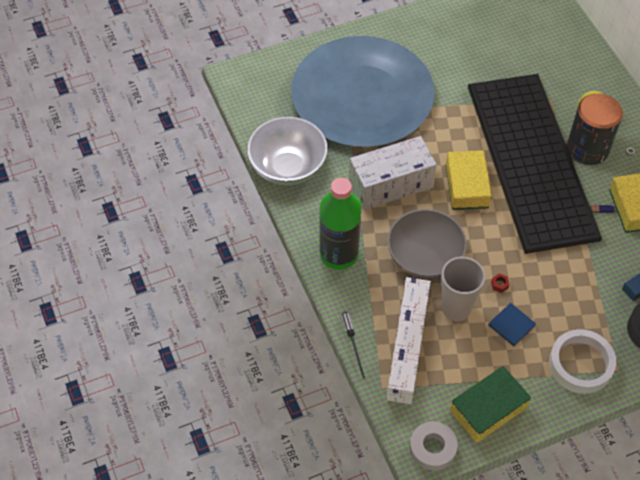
[request] how long is the thing, the sponge located at 468,180
[cm] Roughly is fine. Write numbers in words.
[reply] ten centimetres
[request] Judging by the image, how wide do you think the sponge located at 468,180 is, in cm? Roughly is fine. Write numbers in words.
[reply] seven centimetres
[request] distance from camera to the roll of tape located at 588,340, in cm? Roughly is fine. Write numbers in words.
[reply] one hundred seventy-nine centimetres
[request] I'm wondering whether the bottle located at 339,226 is less wide than 7.7 centimetres.
[reply] yes
[request] Does the roll of tape located at 588,340 stretch wider than 6 centimetres?
[reply] yes
[request] Any idea how far the roll of tape located at 588,340 is from the sponge located at 468,180, in cm? Roughly is fine. Write numbers in words.
[reply] thirty-three centimetres
